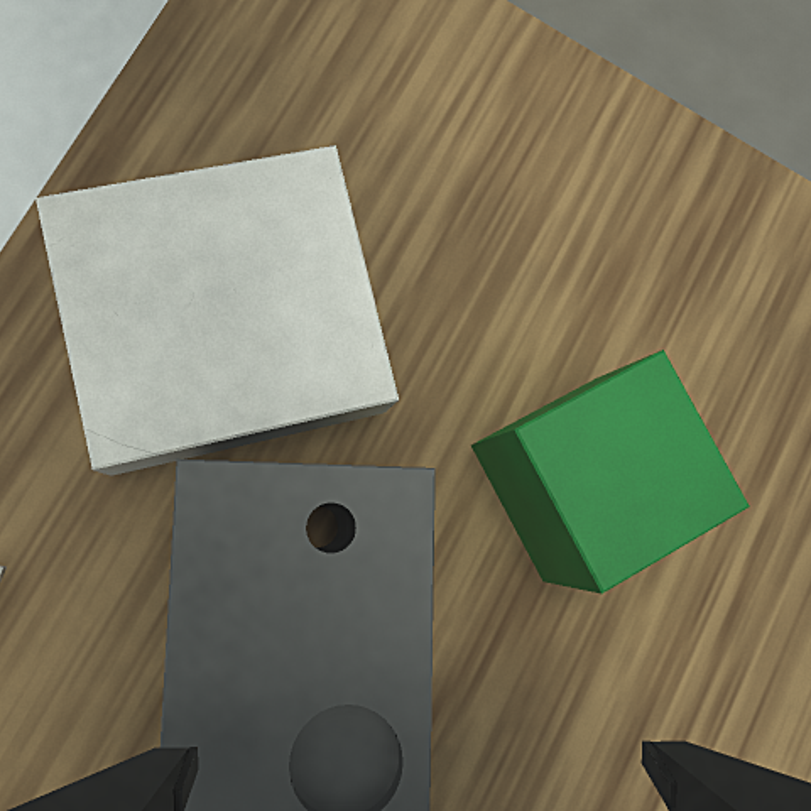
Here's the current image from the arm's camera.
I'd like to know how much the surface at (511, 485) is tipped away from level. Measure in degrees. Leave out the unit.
90
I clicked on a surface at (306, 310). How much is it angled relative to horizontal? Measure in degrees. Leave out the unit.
0
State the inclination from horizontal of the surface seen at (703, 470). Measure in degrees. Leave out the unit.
0
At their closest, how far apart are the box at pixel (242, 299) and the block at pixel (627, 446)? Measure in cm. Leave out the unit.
3
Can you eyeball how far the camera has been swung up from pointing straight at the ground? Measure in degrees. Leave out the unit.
12
